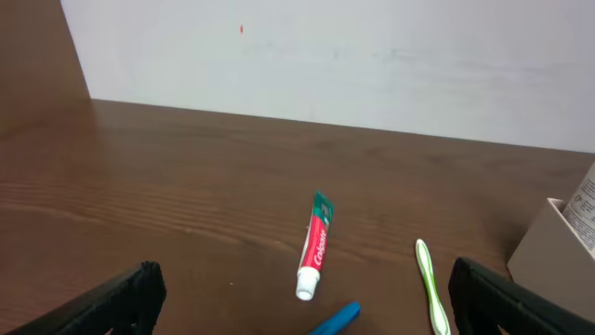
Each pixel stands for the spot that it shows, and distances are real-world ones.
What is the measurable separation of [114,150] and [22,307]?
0.927 feet

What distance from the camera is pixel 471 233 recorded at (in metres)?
0.365

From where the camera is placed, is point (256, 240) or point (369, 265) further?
point (256, 240)

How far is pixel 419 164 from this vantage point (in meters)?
0.502

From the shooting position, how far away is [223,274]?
29.5 cm

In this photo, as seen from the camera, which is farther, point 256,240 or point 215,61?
point 215,61

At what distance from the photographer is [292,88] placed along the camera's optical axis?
23.30 inches

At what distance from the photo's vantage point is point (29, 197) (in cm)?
37.7

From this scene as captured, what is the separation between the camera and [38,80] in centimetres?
55.8

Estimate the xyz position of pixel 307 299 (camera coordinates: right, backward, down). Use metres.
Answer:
(0.006, -0.274, 0.119)

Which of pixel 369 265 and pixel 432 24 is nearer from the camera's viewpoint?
pixel 369 265

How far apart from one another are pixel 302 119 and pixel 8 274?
0.484 meters

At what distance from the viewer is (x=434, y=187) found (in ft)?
1.466

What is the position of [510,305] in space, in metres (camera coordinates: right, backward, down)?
(0.044, -0.063, 0.029)

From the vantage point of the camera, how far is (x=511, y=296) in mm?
65

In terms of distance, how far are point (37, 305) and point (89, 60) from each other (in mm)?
545

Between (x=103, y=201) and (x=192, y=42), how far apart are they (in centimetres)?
34.4
